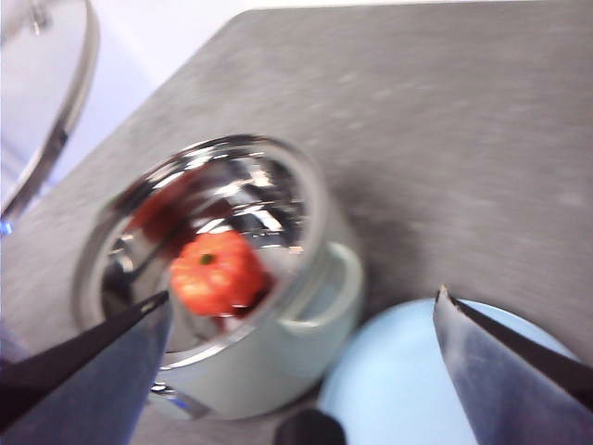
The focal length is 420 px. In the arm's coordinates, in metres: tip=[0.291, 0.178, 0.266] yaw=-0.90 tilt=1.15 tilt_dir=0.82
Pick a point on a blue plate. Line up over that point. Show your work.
Blue plate: pixel (398, 390)
Spot straight below the gripper: below the image
Error right in the image ≈ 0.007 m
Error up in the image ≈ 0.063 m
Image right, in the arm's axes = (cos(yaw), sin(yaw)) = (cos(-0.90), sin(-0.90)) = (0.622, -0.783)
Image up, in the arm's axes = (-sin(yaw), cos(yaw)) = (0.783, 0.622)
Move = error right × image right + error up × image up = 0.007 × (0.622, -0.783) + 0.063 × (0.783, 0.622) = (0.054, 0.034) m
New position = tip + move = (0.291, 0.178) + (0.054, 0.034) = (0.345, 0.212) m
Length of the move = √(0.054² + 0.034²) = 0.064 m
Lined up before the move (within 0.02 m)? 0.064 ≥ 0.02, so no
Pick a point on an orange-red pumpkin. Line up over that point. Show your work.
Orange-red pumpkin: pixel (218, 271)
Spot straight below the gripper: below the image
Error right in the image ≈ -0.121 m
Error up in the image ≈ 0.140 m
Image right, in the arm's axes = (cos(yaw), sin(yaw)) = (cos(-0.90), sin(-0.90)) = (0.622, -0.783)
Image up, in the arm's axes = (-sin(yaw), cos(yaw)) = (0.783, 0.622)
Move = error right × image right + error up × image up = -0.121 × (0.622, -0.783) + 0.140 × (0.783, 0.622) = (0.034, 0.182) m
New position = tip + move = (0.291, 0.178) + (0.034, 0.182) = (0.325, 0.360) m
Length of the move = √(0.034² + 0.182²) = 0.185 m
Lined up before the move (within 0.02 m)? 0.185 ≥ 0.02, so no
